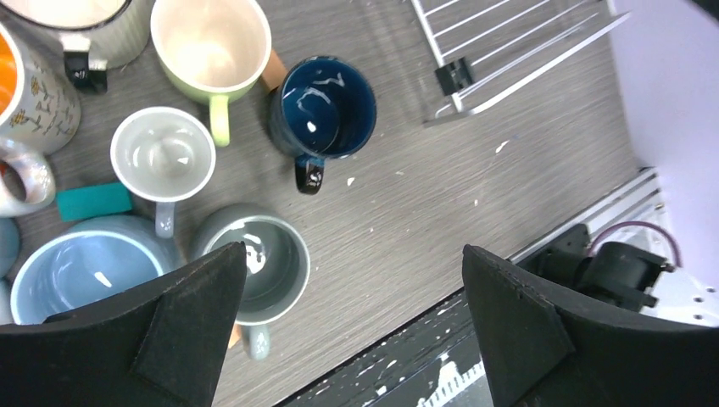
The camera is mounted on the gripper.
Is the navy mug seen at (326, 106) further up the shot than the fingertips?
Yes.
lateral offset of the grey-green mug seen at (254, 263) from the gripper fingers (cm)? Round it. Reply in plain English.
Probably 10 centimeters to the left.
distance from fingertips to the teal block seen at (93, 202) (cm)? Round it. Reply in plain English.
About 26 centimeters from the teal block seen at (93, 202).
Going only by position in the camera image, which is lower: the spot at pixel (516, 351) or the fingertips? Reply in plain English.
The spot at pixel (516, 351) is lower in the camera image.
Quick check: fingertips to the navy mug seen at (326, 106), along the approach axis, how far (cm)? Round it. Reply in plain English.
Something like 25 centimeters.
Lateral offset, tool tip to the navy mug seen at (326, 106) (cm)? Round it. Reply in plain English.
For the navy mug seen at (326, 106): 3 centimeters to the left.
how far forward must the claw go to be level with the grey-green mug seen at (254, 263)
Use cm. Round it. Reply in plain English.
It's 11 centimeters.
